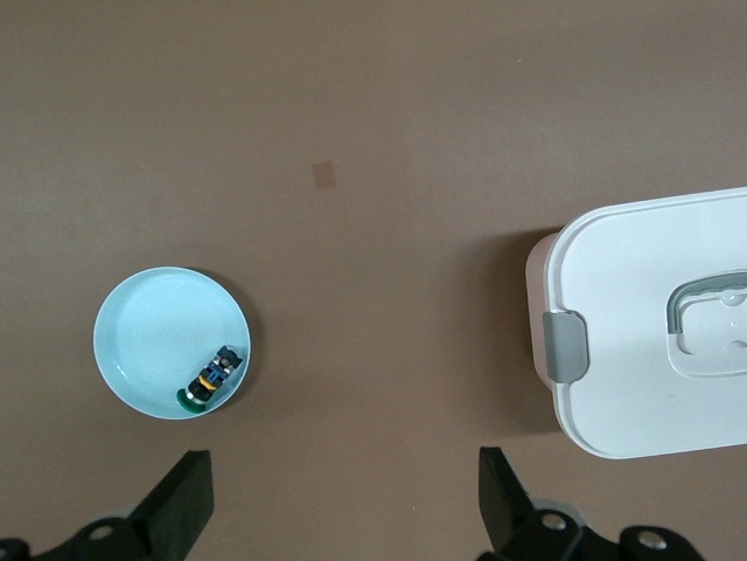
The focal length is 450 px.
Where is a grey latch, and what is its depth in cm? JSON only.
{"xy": [566, 345], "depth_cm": 40.1}
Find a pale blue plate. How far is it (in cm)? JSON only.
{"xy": [165, 321], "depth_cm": 54.9}
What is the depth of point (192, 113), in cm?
52.6
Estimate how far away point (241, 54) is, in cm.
52.1
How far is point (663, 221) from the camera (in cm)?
39.1
